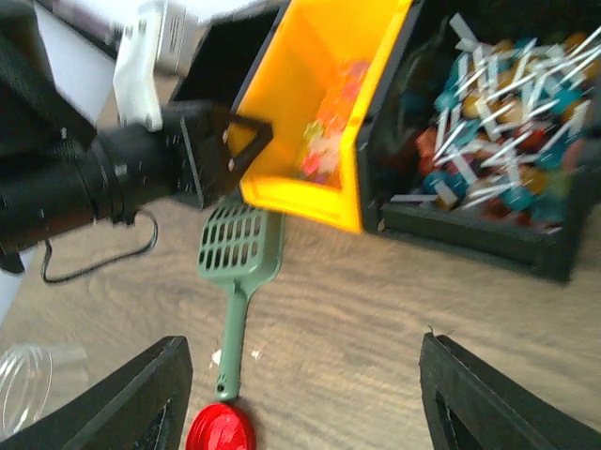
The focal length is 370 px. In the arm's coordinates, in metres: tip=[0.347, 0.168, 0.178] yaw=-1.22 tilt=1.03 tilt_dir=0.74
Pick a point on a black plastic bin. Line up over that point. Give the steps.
Black plastic bin: at (524, 248)
Going straight down, the gripper lands at: (449, 388)
Gap right in the picture ≈ 0.058 m
Gap up in the picture ≈ 0.062 m
Picture right, in the arm's axes = (cos(yaw), sin(yaw)) = (cos(-1.22), sin(-1.22)) = (0.344, -0.939)
Picture up, in the arm's axes = (-sin(yaw), cos(yaw)) = (0.939, 0.344)
Move = gap right * picture right + gap up * picture up = 0.058 * (0.344, -0.939) + 0.062 * (0.939, 0.344) = (0.078, -0.033) m
New position = tip + move = (0.347, 0.168) + (0.078, -0.033) = (0.425, 0.135) m
Length of the move = sqrt(0.078^2 + (-0.033)^2) = 0.085 m
Lined up already (within 0.02 m)? 0.085 >= 0.02, so no
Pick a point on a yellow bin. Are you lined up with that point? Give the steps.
Yellow bin: at (320, 35)
Going straight down, the gripper lands at: (449, 388)
Gap right in the picture ≈ -0.050 m
Gap up in the picture ≈ 0.293 m
Picture right, in the arm's axes = (cos(yaw), sin(yaw)) = (cos(-1.22), sin(-1.22)) = (0.344, -0.939)
Picture up, in the arm's axes = (-sin(yaw), cos(yaw)) = (0.939, 0.344)
Move = gap right * picture right + gap up * picture up = -0.050 * (0.344, -0.939) + 0.293 * (0.939, 0.344) = (0.258, 0.148) m
New position = tip + move = (0.347, 0.168) + (0.258, 0.148) = (0.605, 0.316) m
Length of the move = sqrt(0.258^2 + 0.148^2) = 0.297 m
Lined up (within 0.02 m)? 0.297 >= 0.02, so no
